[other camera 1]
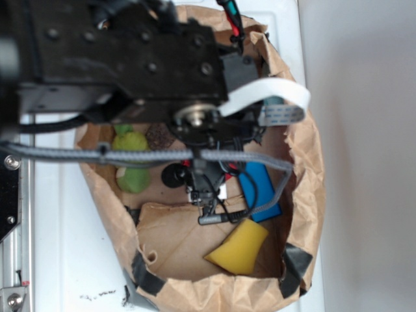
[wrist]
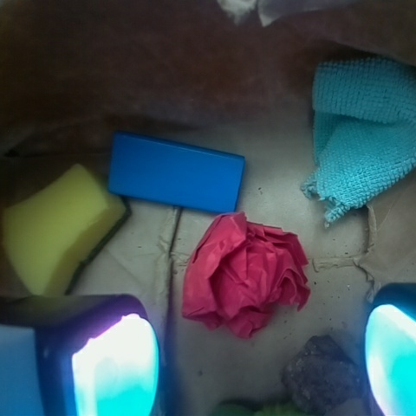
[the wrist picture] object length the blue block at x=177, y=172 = 6.1 centimeters
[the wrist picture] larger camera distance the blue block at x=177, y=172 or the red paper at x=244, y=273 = the blue block
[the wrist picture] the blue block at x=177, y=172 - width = 2.9 centimeters
